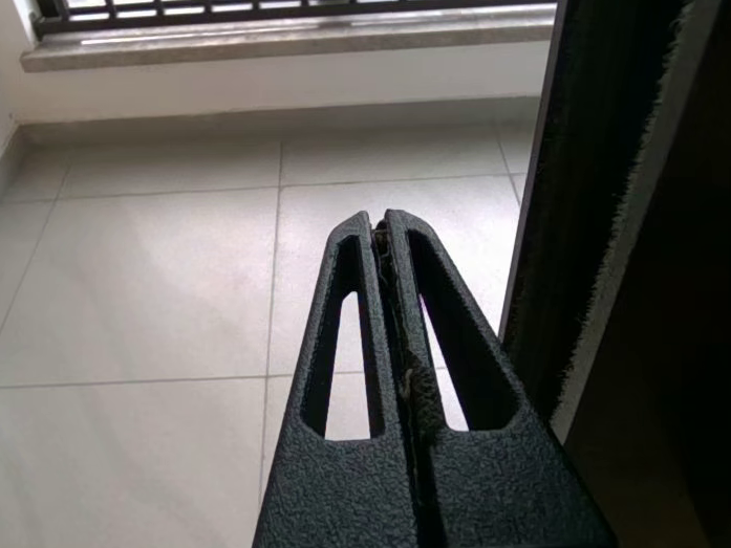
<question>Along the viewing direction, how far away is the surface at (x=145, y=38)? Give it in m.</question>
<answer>Close to 1.667 meters.</answer>
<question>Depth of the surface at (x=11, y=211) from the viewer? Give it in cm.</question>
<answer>Depth: 165.7 centimeters.</answer>
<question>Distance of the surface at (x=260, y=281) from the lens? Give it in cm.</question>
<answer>148.7 centimeters from the camera.</answer>
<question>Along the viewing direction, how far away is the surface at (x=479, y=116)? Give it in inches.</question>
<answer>About 72.2 inches.</answer>
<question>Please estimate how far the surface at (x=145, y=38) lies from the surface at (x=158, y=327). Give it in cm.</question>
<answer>I get 76.6 centimeters.</answer>
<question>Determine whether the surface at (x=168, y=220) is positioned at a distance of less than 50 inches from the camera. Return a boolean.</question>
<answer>False</answer>
